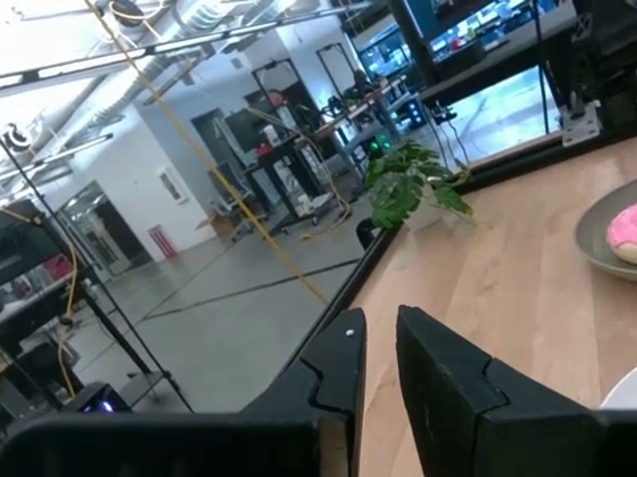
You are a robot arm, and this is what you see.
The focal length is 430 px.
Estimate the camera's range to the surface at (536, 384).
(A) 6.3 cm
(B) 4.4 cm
(A) 6.3 cm
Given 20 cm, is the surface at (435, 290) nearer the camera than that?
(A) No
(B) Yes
(A) No
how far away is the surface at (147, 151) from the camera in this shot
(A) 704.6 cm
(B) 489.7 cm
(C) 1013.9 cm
(B) 489.7 cm
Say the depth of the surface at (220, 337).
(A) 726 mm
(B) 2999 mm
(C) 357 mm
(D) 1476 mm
(B) 2999 mm
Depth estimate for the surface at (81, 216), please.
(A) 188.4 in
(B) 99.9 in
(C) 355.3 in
(A) 188.4 in
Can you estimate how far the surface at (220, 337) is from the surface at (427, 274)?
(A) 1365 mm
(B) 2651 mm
(B) 2651 mm
